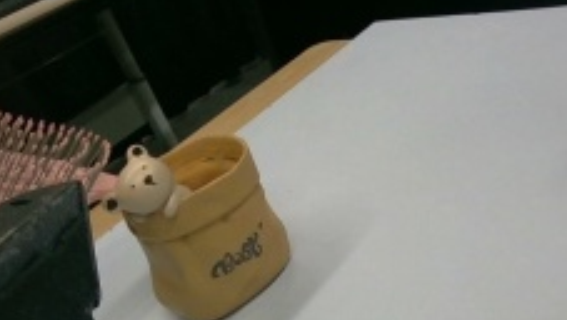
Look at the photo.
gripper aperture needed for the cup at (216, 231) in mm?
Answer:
Around 71mm
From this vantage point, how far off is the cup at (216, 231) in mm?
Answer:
Around 281mm
